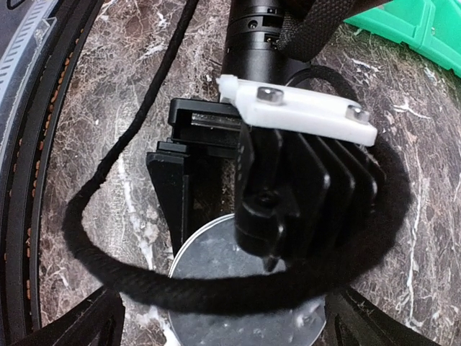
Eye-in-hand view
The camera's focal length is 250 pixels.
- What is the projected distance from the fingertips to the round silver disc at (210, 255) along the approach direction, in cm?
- 2.0 centimeters ahead.
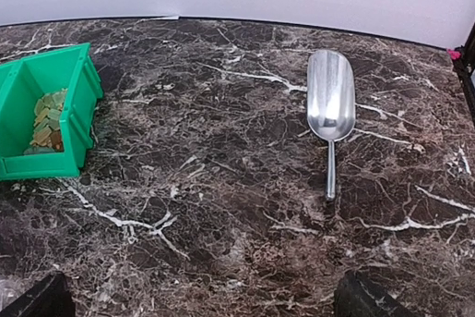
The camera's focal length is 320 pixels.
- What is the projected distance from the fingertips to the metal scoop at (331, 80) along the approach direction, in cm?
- 26.7 centimeters ahead.
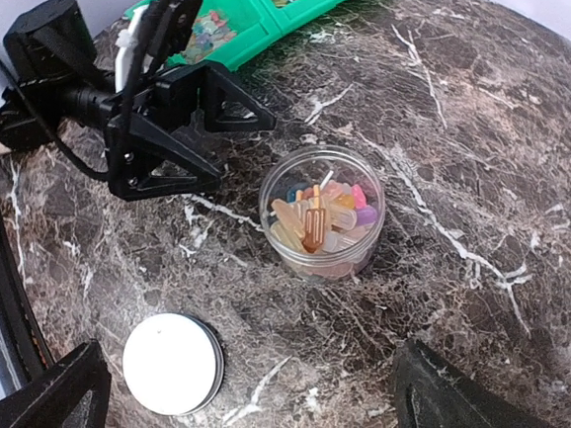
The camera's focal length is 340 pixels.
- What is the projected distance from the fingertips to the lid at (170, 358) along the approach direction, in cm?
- 9.4 centimeters ahead.
